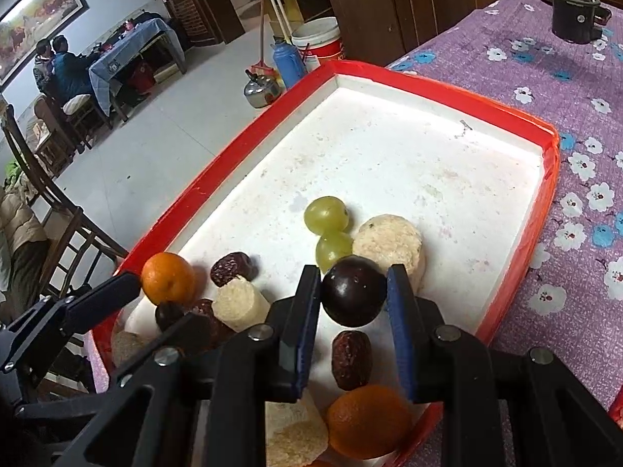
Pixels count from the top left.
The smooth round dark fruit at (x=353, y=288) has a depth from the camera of 0.115 m.
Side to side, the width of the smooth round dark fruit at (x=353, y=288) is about 0.027 m.
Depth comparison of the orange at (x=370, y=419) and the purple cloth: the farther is the purple cloth.
